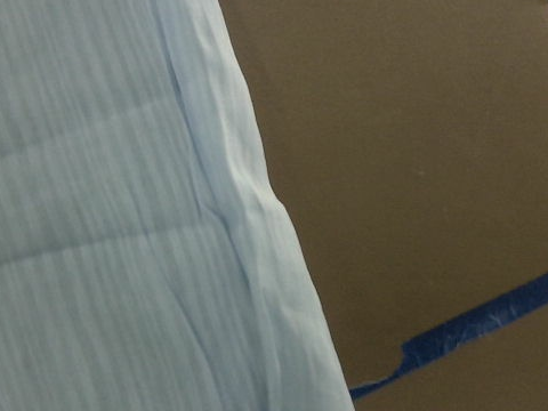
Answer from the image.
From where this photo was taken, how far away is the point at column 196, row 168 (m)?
0.173 meters
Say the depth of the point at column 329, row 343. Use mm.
175 millimeters
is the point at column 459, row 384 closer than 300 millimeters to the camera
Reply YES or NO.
YES
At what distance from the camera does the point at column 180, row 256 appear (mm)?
169 millimeters
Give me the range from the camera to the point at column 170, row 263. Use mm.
168 millimeters
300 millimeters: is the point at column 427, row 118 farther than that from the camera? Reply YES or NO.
NO
